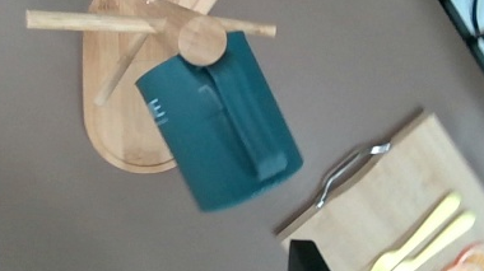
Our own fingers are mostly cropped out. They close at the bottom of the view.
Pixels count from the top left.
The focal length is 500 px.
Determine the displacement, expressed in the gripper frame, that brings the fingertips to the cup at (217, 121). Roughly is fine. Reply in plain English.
In the tool frame, the cup at (217, 121) is offset from the fingertips by 1 inch right, 1 inch up and 5 inches forward.

